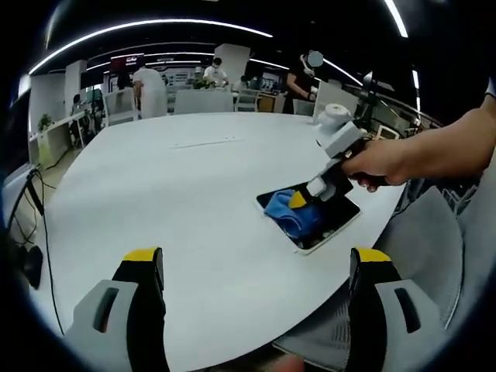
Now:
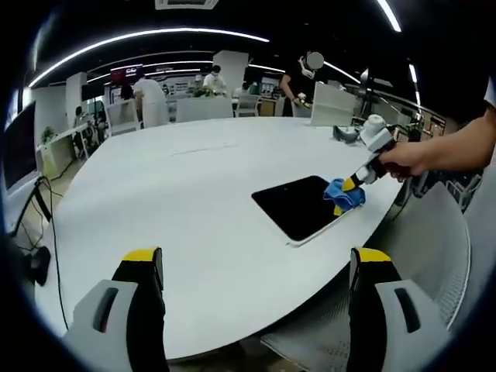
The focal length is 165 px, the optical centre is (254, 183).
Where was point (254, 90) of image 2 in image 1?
[254, 85]
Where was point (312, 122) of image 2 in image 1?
[314, 120]
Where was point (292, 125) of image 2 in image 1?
[294, 123]
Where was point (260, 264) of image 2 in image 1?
[267, 273]
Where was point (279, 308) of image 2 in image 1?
[287, 319]
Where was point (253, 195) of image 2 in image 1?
[258, 197]
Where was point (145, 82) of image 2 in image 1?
[145, 72]
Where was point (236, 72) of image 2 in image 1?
[237, 66]
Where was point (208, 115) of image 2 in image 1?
[207, 108]
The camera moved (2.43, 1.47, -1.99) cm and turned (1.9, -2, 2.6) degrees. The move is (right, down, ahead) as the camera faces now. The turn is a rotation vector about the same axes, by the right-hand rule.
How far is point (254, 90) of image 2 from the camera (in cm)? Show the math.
Same point in image 1: (254, 85)
Lens distortion: too large to triangulate
Depth ~ 367.6 cm
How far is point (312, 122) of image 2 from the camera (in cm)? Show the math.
Same point in image 1: (314, 120)
Lens distortion: too large to triangulate
Depth ~ 118.0 cm
